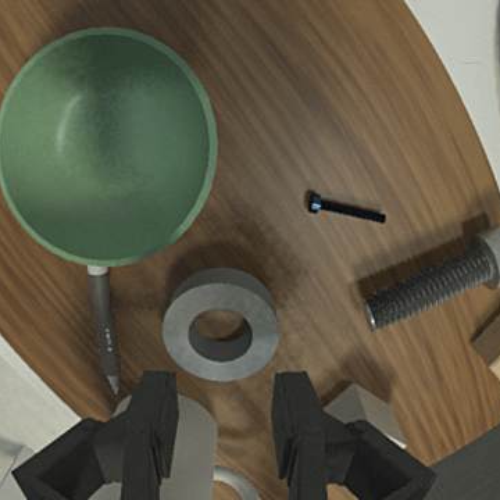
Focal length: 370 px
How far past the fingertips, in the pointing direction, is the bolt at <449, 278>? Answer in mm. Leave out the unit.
39
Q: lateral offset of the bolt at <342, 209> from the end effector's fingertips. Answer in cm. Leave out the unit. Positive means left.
-5.4
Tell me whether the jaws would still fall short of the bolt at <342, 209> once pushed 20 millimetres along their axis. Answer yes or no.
Yes.
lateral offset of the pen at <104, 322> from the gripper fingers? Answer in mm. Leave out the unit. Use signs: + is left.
+65
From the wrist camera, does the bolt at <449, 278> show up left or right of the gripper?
right
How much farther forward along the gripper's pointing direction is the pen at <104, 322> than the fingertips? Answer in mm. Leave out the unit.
59
